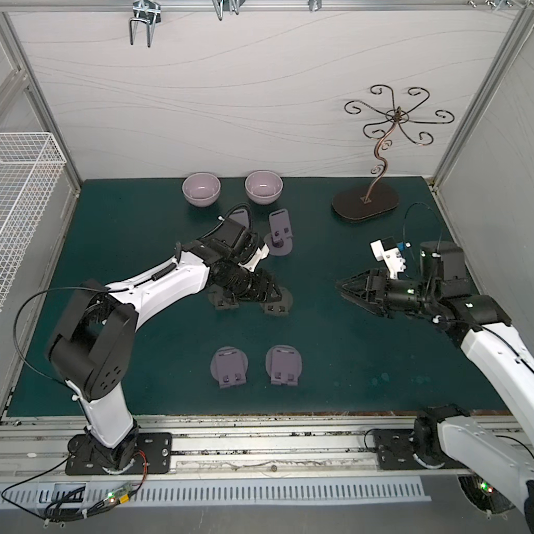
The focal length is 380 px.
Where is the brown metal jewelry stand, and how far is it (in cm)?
(365, 202), 117.2 cm
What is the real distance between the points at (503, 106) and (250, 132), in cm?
66.8
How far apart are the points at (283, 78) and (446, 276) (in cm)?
65.1
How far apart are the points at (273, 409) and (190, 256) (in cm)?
40.4
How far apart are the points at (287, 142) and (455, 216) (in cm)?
59.1
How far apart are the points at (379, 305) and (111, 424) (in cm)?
48.8
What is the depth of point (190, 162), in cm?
122.4
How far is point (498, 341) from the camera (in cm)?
51.5
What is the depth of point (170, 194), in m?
1.146
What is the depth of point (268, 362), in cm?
86.9
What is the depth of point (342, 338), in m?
0.938
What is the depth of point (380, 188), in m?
1.131
